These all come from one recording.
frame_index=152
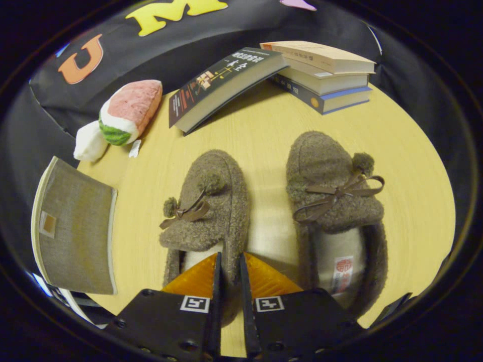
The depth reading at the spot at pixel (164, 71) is 43.3 centimeters.
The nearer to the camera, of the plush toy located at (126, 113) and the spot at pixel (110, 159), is the plush toy located at (126, 113).
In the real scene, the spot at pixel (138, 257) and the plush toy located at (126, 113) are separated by 35.2 centimeters, point to point.
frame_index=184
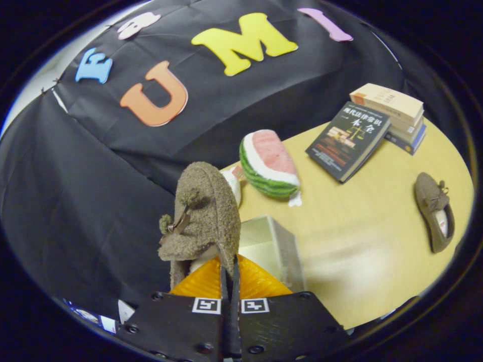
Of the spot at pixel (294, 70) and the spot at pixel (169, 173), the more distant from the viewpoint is the spot at pixel (169, 173).
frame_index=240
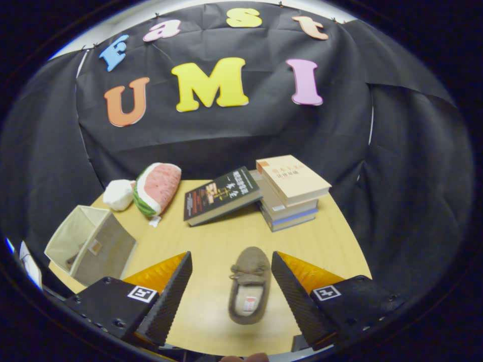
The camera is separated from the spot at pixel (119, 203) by 52.9 centimeters.
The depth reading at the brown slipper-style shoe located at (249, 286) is 28.1 centimeters.
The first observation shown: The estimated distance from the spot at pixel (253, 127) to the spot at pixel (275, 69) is 14.0 centimeters.
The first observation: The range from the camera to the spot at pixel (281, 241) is 16.1 centimeters.
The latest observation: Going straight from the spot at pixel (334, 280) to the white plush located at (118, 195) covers 72.4 centimeters.
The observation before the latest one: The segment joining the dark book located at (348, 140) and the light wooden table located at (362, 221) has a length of 26.2 centimeters.
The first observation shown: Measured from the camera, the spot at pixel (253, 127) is 26.9 centimeters away.
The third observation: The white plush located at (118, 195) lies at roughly 52.4 centimeters from the camera.
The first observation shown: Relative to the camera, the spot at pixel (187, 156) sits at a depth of 27.0 centimeters.
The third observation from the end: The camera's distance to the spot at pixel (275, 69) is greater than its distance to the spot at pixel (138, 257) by 3.6 centimeters.
